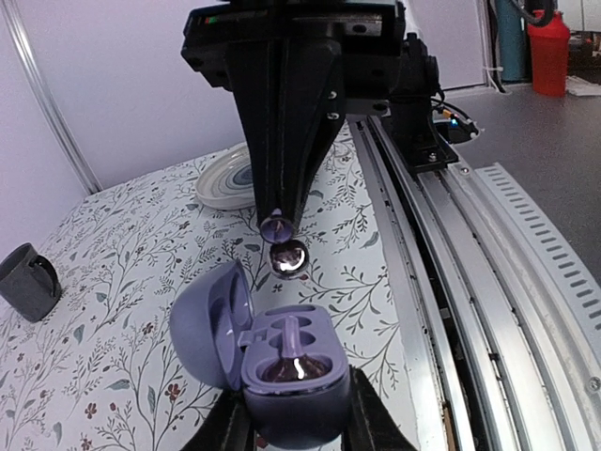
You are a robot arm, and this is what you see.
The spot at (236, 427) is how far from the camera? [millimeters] 67 mm.
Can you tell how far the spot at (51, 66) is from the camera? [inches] 22.2 in.
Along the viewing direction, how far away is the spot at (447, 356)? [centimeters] 19.4 cm.
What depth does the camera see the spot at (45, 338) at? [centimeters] 31.3 cm.
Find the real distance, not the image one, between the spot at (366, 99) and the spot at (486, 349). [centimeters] 18.2 cm.
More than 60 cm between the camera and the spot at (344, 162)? No.
